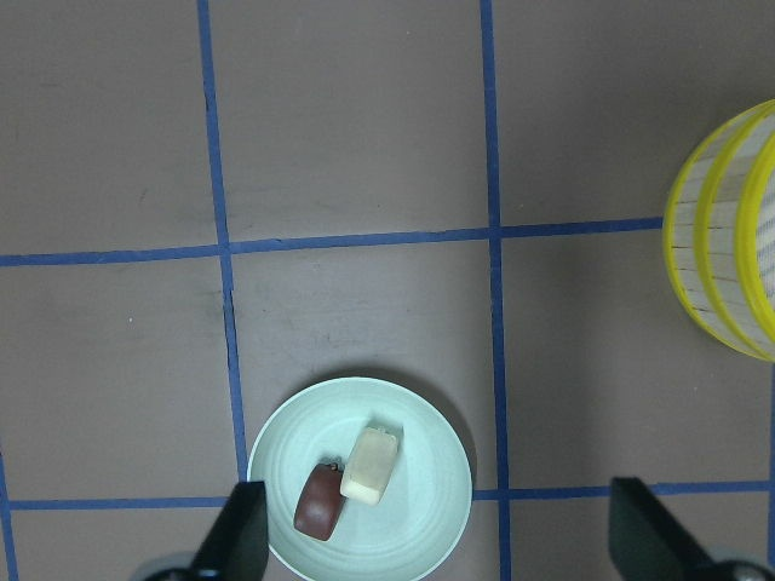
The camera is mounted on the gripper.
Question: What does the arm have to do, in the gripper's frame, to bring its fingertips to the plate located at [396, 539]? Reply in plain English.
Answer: In the tool frame, the plate is offset from the fingertips by 1.0 cm to the left, 21.1 cm down and 33.8 cm forward.

